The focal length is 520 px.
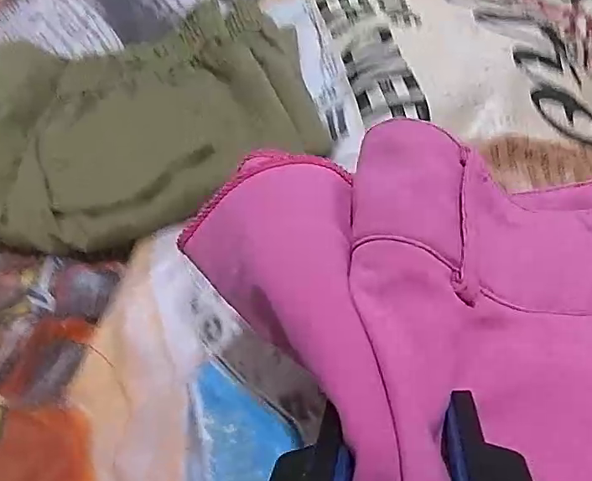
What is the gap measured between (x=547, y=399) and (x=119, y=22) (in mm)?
509

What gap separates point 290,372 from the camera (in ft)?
0.631

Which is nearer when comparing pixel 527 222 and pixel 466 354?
pixel 466 354

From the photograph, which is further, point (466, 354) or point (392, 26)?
point (392, 26)

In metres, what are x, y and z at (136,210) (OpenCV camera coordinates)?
(-0.101, -0.019, 0.313)

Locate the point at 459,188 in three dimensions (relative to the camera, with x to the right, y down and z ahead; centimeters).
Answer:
(4.7, -1.6, 14.5)

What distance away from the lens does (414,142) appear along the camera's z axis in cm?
14.8

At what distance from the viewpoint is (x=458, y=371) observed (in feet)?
0.404

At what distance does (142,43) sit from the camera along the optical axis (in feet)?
1.543

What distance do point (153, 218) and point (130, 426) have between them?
0.133 m

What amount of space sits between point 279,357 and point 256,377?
0.041 feet

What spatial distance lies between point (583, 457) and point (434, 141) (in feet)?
0.330

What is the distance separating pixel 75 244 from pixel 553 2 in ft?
1.575

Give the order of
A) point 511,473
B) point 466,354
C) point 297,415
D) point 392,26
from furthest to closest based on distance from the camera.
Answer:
point 392,26, point 297,415, point 466,354, point 511,473

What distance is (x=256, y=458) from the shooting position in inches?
6.71

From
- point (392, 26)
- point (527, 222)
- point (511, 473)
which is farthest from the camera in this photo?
point (392, 26)

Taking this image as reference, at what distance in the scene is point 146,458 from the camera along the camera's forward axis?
192mm

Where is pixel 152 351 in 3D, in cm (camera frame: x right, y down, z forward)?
(-7.4, 5.4, 25.1)

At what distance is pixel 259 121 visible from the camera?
1.058 feet

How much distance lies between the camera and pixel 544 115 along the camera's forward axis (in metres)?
0.318

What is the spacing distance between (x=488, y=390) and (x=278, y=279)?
6.1 centimetres

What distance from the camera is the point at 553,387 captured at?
123mm
